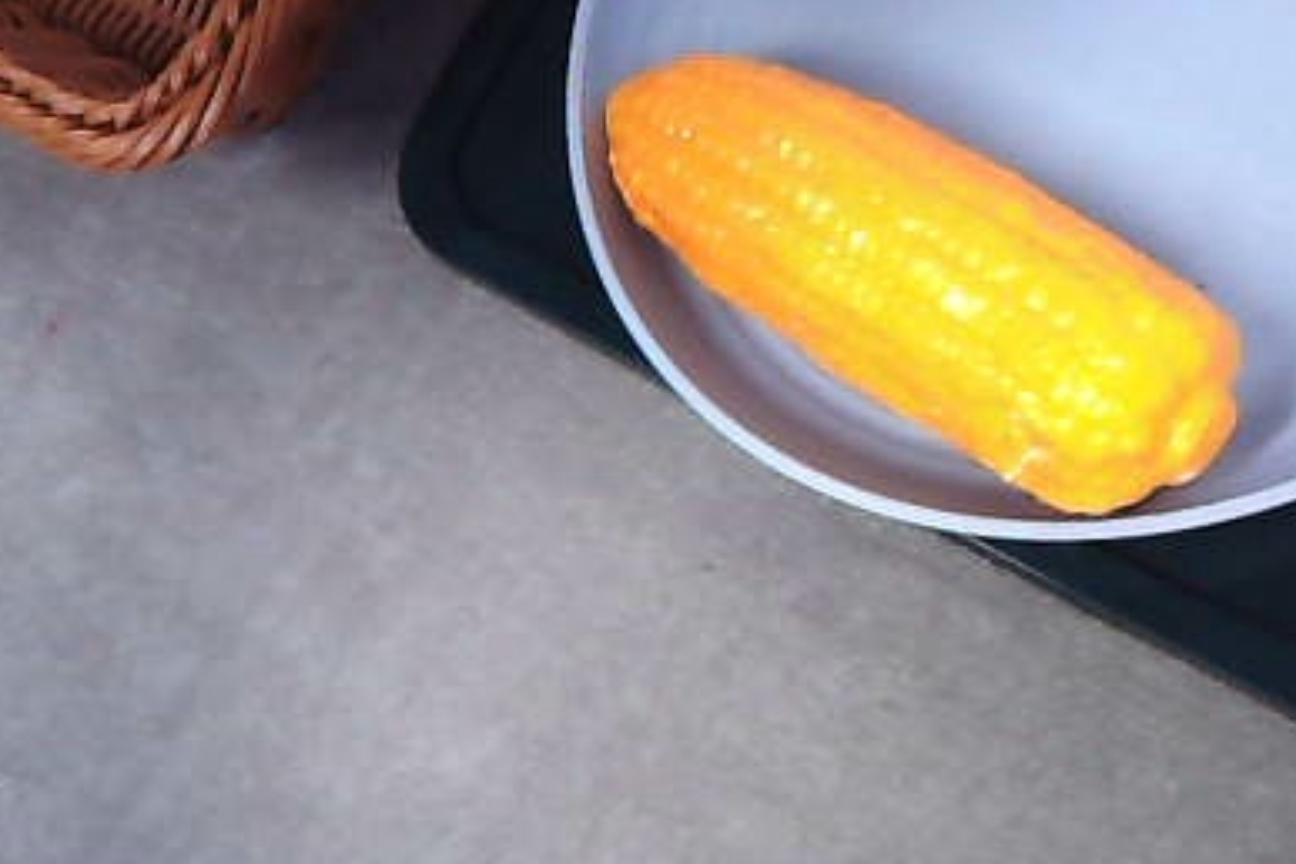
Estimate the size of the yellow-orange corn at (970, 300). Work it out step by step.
Physical size ≈ 13.5 cm
Opposite edges: (623, 85), (1218, 454)
Apparent size = √((1218 - 623)² + (454 - 85)²) = 700 px
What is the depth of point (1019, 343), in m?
0.256
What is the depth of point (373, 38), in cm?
37.7
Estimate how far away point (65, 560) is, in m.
0.387
